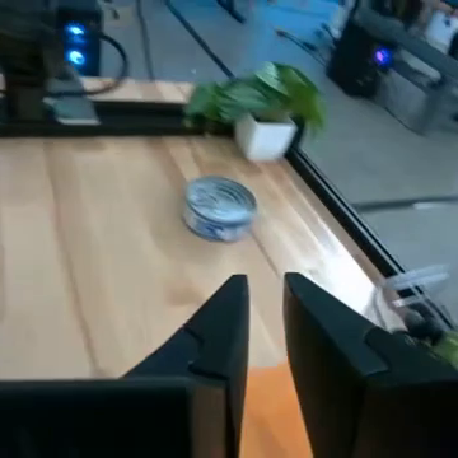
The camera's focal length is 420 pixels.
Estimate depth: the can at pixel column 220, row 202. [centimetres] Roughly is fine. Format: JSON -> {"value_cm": 49}
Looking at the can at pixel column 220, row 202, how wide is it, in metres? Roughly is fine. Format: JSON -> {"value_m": 0.08}
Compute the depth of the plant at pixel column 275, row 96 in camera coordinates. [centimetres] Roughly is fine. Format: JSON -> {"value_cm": 55}
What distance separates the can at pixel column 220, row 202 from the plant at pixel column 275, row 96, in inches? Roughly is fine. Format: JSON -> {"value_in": 7}
